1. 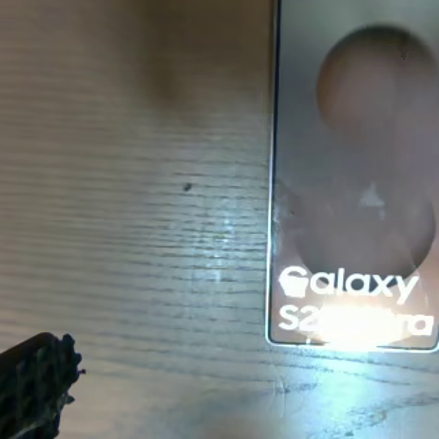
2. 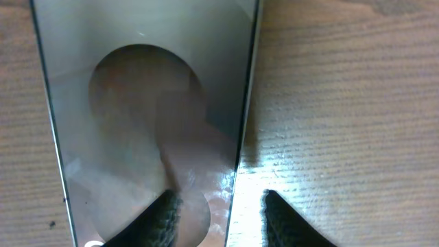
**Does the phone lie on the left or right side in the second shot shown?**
left

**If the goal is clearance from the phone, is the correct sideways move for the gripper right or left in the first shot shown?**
left

